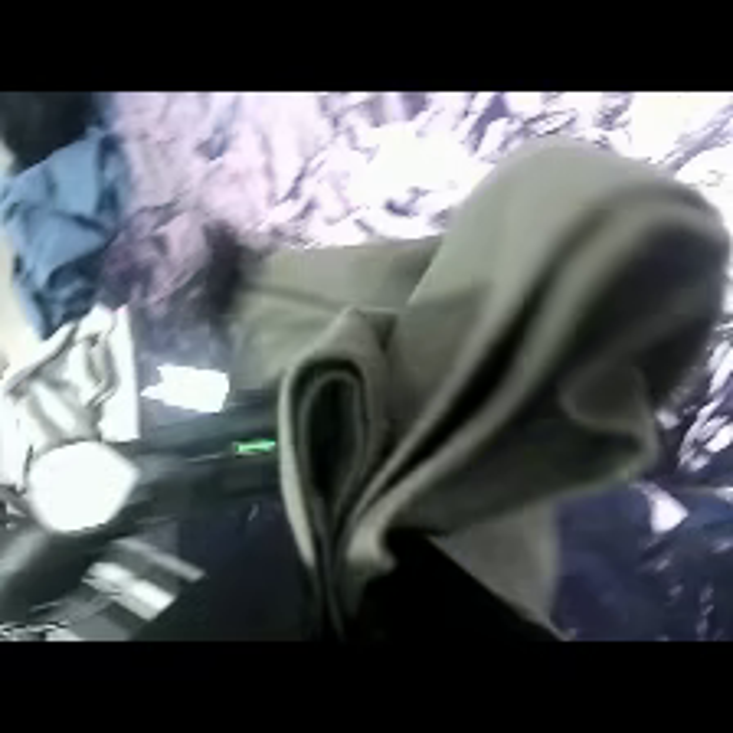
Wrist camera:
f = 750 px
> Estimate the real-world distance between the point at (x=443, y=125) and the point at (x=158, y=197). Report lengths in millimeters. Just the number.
371
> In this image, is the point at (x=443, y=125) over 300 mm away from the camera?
Yes
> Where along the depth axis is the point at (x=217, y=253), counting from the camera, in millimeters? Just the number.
695
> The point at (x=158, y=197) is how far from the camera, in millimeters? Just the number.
772
